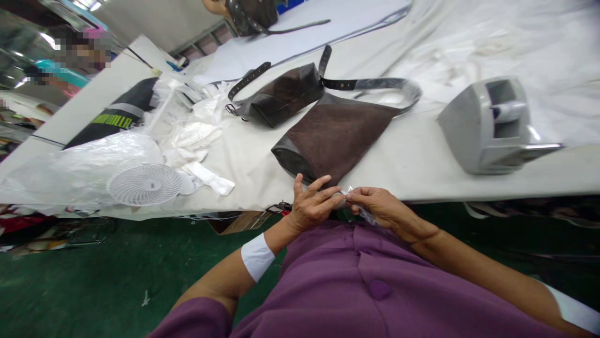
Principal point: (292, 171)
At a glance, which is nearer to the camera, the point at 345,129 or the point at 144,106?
the point at 345,129

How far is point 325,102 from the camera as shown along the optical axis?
0.376m

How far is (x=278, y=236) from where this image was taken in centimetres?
27.8

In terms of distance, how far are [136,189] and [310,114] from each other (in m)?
0.566

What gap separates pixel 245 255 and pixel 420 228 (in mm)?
294

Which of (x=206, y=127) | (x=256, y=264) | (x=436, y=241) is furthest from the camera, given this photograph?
(x=206, y=127)

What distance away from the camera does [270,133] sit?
55.9 centimetres

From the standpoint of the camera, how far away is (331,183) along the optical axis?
301 mm

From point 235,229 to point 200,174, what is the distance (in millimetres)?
626

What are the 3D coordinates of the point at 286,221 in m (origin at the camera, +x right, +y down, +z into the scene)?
(-0.012, 0.138, 0.304)

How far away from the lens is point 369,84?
44.0 cm

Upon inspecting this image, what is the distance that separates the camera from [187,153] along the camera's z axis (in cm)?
62.3

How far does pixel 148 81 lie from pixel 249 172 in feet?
3.233

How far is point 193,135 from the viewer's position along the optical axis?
67.1 centimetres

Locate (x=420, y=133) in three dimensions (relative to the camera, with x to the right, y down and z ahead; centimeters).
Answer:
(30.8, -11.8, 34.9)

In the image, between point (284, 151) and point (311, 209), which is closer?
point (311, 209)

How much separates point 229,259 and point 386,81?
2.282 ft

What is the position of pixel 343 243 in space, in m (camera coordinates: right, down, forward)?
(0.089, 0.166, 0.252)

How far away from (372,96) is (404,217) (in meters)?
0.480

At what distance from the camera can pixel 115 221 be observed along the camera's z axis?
7.481 ft

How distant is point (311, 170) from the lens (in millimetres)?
310

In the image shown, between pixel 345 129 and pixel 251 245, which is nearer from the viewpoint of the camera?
pixel 251 245

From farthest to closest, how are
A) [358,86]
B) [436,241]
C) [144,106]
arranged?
1. [144,106]
2. [358,86]
3. [436,241]
